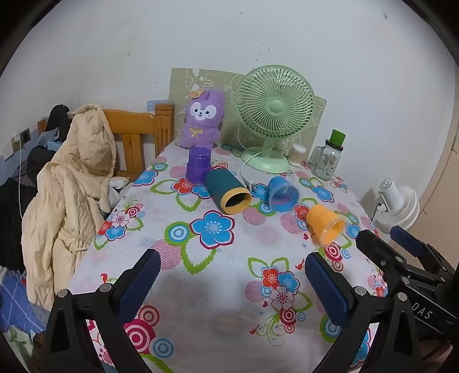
If a robot cleared objects in order of distance from the camera, nearest first, would the purple plush toy be cleared before the orange cup seen at (327, 225)?
[A] yes [B] no
Answer: [B]
After rotating the photo 90 degrees clockwise, is the purple plush toy lower or higher than the orange cup seen at (327, 225)?
[A] lower [B] higher
Answer: [B]
If the image were wrongly displayed as its mirror image, which way would one look from the orange cup seen at (327, 225) to find the purple cup seen at (198, 166), right or left?
[A] right [B] left
Answer: [A]
Is it wrong to say the green lid isn't to the right of the purple cup seen at (198, 166)?
[A] yes [B] no
Answer: [A]
Asked which side of the green lid the purple plush toy is on, which answer would be the truth, right or left?
[A] right [B] left
Answer: [B]
Imagine walking toward the camera from a point far beyond both objects along its line of sight. Which would you reach second, the orange cup seen at (327, 225) or the green lid?
[A] the green lid [B] the orange cup
Answer: [B]
